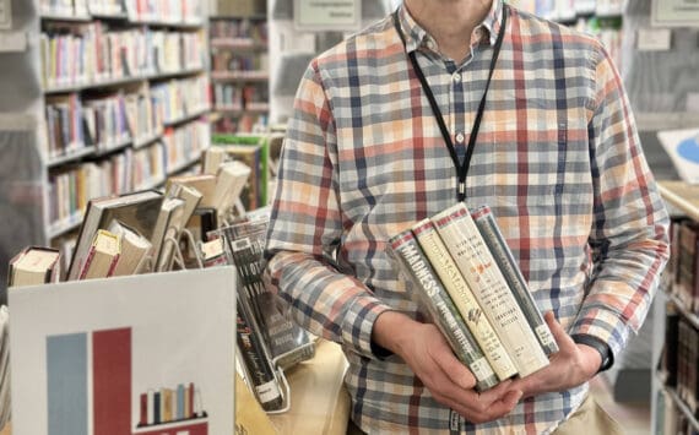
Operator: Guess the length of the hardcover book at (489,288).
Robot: Around 0.23 m
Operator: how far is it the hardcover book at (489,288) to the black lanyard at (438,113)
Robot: Around 0.30 m
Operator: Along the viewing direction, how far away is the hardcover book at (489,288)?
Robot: Around 1.72 m
